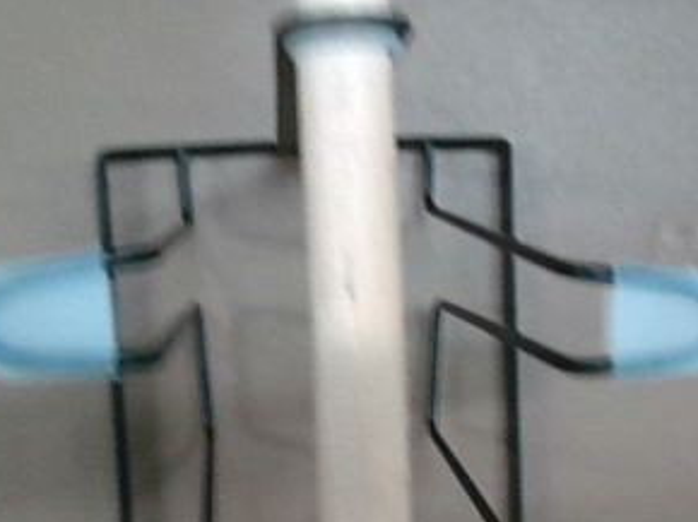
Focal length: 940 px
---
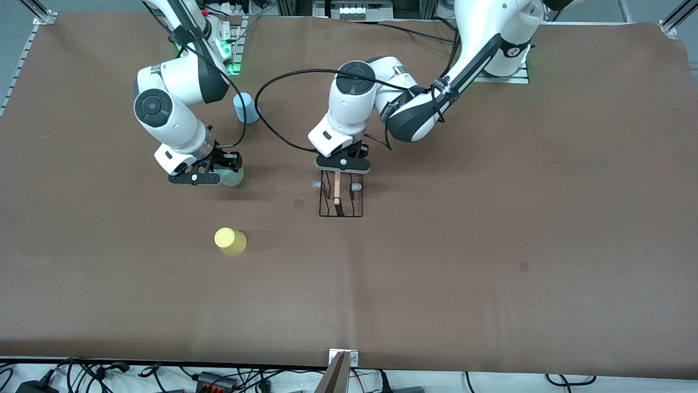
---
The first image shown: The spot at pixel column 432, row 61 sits 0.310 meters from the camera.
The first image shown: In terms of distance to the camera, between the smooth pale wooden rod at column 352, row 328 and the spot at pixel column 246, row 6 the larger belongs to the spot at pixel column 246, row 6.
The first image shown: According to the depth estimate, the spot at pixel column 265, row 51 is 0.308 meters from the camera.
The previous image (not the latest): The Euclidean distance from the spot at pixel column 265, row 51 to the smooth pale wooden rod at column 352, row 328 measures 0.183 meters.
